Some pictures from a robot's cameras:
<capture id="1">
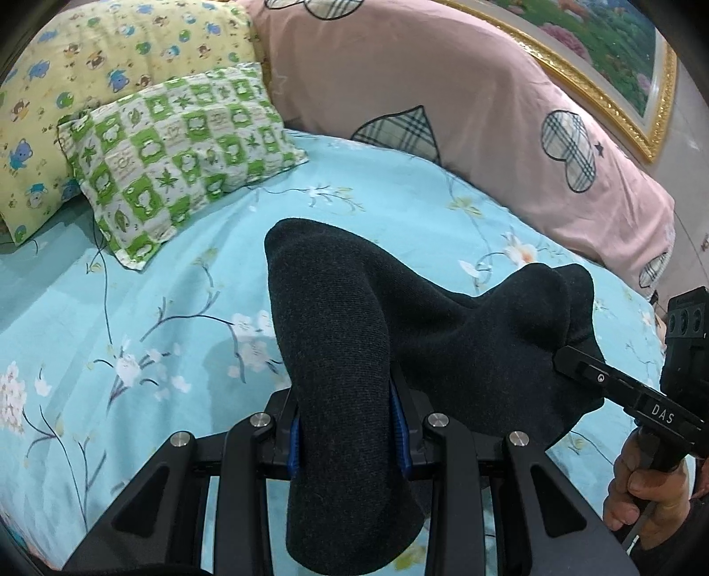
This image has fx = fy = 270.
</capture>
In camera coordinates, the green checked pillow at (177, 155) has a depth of 24 cm.
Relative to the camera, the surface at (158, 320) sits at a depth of 18 cm.
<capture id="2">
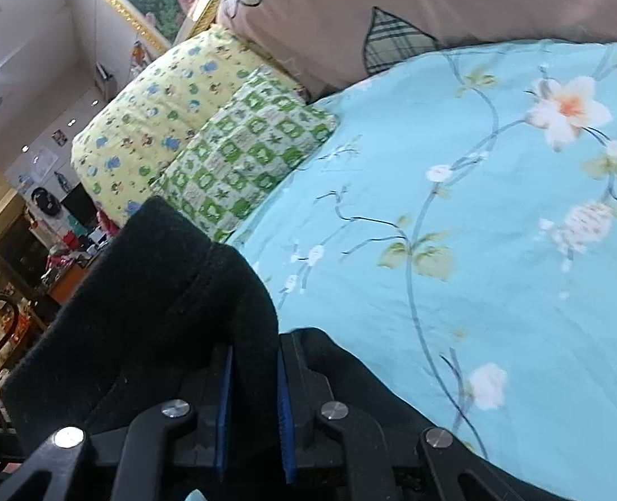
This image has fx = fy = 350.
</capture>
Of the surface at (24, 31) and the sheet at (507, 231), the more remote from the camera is the surface at (24, 31).
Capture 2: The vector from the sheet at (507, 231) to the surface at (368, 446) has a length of 24 cm.
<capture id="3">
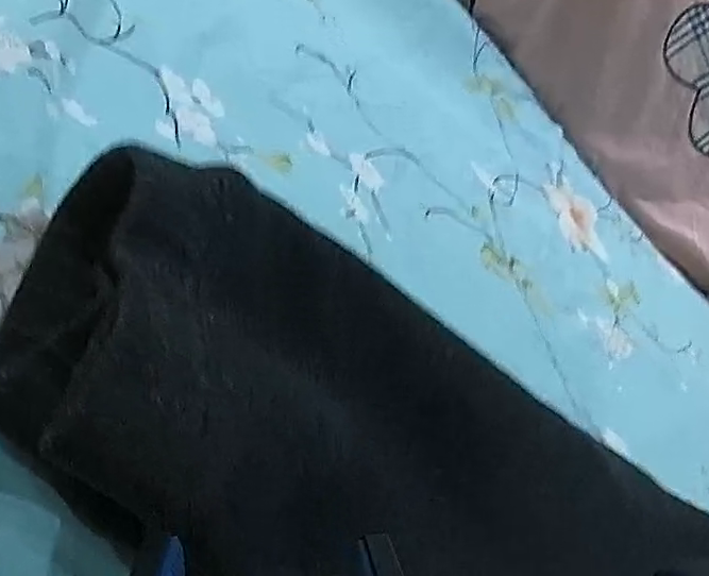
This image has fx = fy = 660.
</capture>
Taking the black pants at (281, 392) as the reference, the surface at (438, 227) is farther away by 23 cm.
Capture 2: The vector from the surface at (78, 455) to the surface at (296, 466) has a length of 5 cm.
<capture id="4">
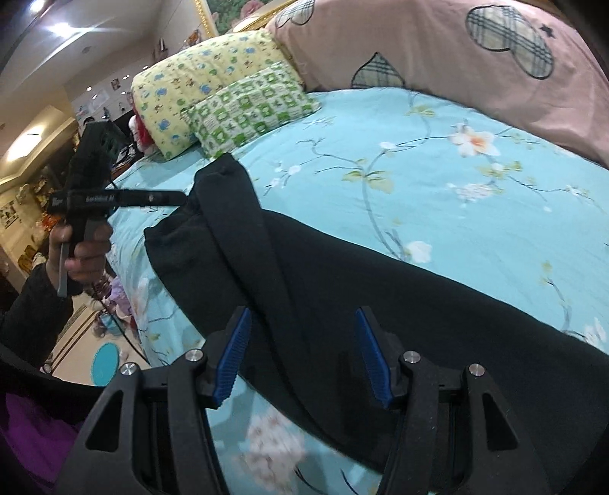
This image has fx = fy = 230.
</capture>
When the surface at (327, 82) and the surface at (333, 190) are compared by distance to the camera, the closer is the surface at (333, 190).
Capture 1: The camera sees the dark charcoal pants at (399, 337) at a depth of 13 cm.
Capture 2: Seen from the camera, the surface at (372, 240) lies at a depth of 35 cm.
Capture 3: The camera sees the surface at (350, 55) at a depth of 48 cm.
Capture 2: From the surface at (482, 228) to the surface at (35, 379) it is 32 cm.
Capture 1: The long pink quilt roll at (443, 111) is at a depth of 38 cm.
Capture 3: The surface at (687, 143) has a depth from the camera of 73 cm.
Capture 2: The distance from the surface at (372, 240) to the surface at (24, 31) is 251 cm.
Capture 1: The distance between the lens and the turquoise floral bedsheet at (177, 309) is 20 cm.
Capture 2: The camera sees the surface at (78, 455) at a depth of 5 cm.
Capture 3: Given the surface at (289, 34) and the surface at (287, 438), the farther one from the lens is the surface at (289, 34).
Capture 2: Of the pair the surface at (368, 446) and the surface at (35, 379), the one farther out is the surface at (35, 379).
